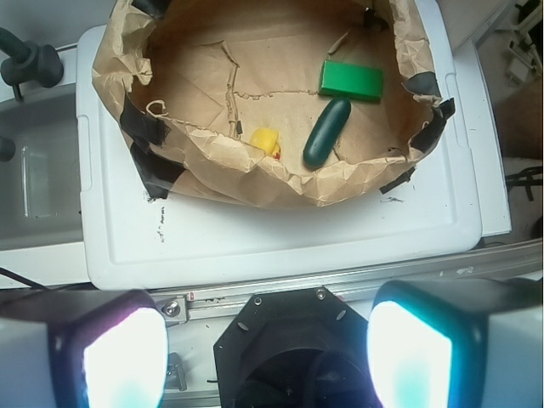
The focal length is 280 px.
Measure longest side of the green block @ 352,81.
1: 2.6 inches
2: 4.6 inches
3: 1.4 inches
1
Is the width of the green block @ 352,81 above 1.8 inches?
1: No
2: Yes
1
